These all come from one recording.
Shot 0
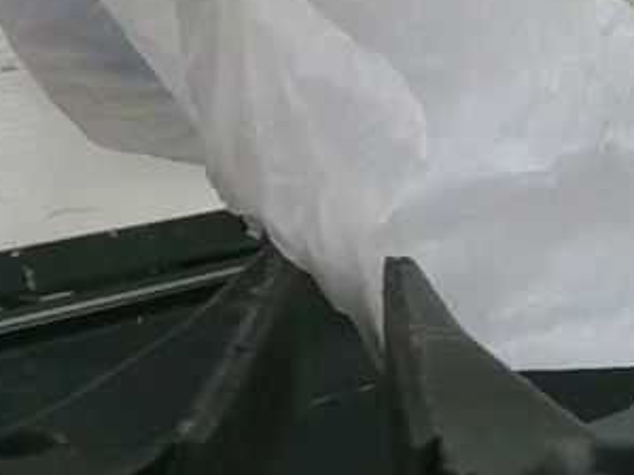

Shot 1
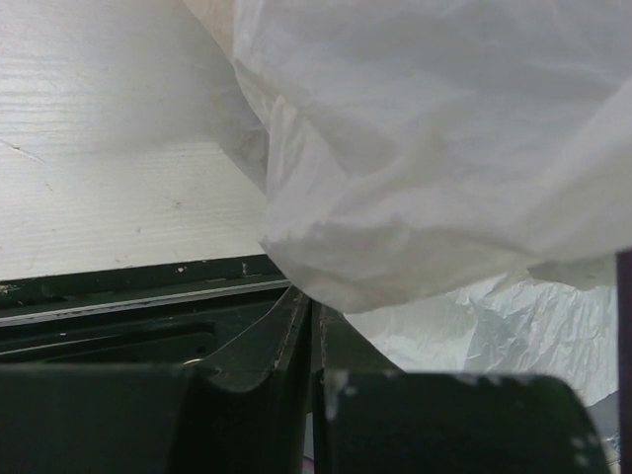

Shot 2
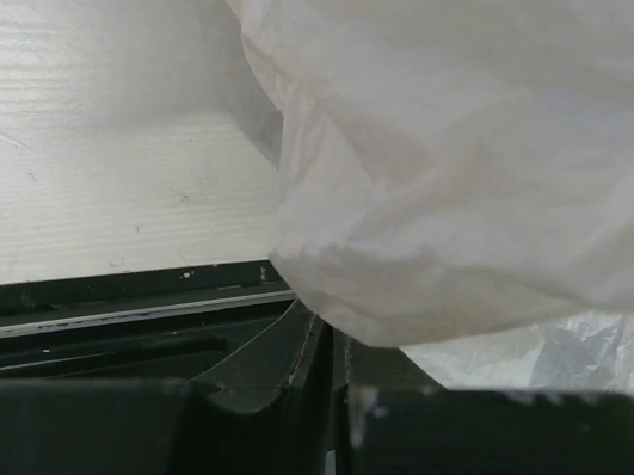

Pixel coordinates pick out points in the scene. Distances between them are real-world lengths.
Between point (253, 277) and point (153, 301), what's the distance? about 0.053 metres
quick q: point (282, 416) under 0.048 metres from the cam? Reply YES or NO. NO
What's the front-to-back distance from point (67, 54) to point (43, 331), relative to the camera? about 0.071 metres
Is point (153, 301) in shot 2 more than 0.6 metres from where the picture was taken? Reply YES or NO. NO
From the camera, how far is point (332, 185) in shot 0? about 0.150 metres
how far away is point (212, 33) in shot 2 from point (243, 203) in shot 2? about 0.077 metres
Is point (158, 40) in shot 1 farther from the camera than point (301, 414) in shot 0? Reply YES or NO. NO
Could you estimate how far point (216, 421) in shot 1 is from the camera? about 0.046 metres
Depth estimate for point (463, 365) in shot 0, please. about 0.095 metres
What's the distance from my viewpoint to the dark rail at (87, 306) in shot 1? about 0.258 metres
